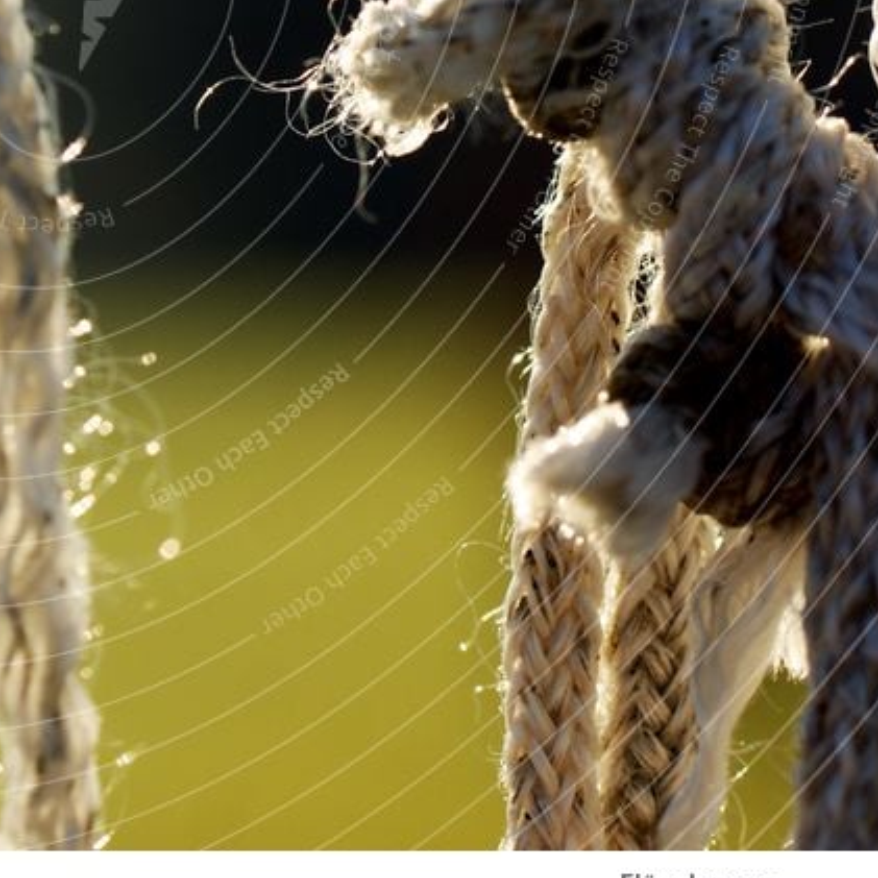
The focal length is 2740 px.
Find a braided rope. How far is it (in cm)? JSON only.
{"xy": [559, 551], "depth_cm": 29.5}
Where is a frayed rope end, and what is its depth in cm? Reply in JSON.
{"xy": [612, 478], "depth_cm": 25.6}
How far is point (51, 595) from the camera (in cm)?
26.2
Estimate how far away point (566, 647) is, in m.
0.296
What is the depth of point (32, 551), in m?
0.262
